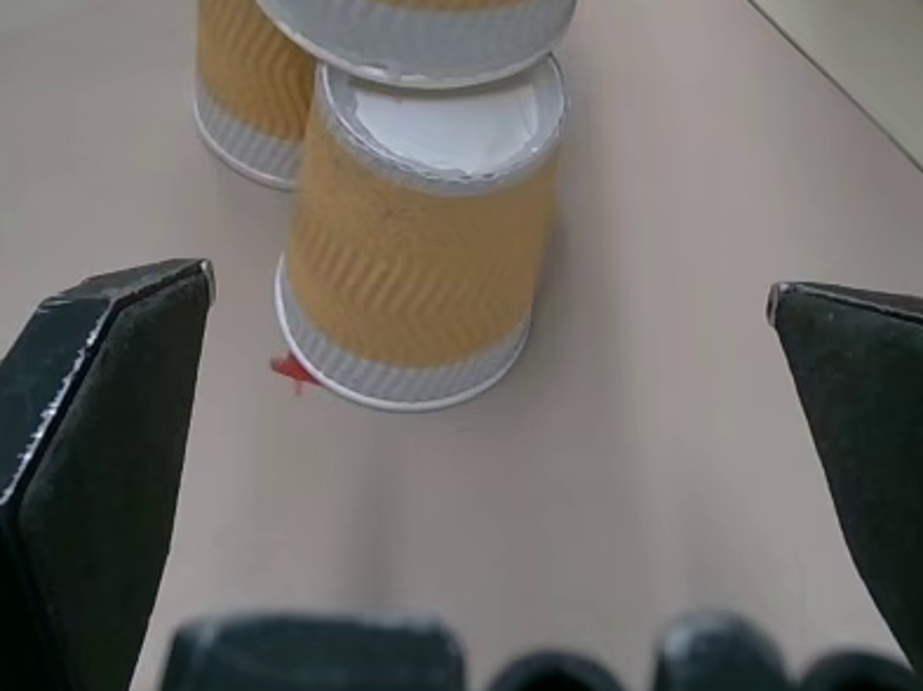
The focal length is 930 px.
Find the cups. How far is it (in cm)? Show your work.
Location: (409, 247)
Endpoints: (296, 200), (545, 247)
Apparent size = √((545 − 296)² + (247 − 200)²) = 253 px
True size ≈ 5.7 cm
Depth = focal length × true size / apparent size = 930 × 5.7 / 253 = 21.0 cm
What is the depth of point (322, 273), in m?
0.213
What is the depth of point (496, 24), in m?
0.176
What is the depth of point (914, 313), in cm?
7.9
